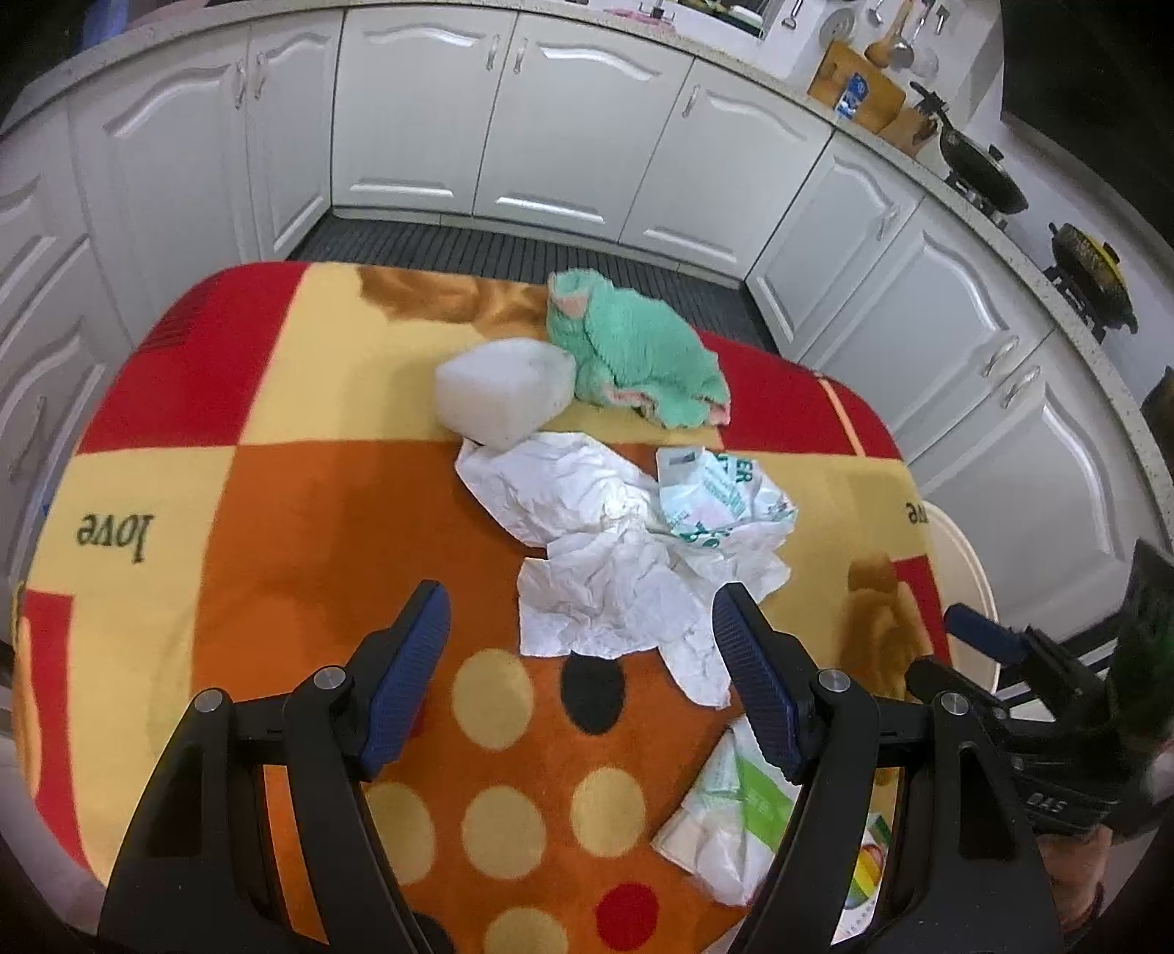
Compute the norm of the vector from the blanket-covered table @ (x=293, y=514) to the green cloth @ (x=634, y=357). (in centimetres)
16.6
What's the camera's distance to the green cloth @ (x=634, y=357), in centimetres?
20.1
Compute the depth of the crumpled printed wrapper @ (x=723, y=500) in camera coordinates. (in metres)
0.180
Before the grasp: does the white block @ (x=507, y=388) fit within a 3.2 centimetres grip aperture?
No
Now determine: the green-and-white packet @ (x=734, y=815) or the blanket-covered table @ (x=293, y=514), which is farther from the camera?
blanket-covered table
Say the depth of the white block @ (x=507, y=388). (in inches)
7.3
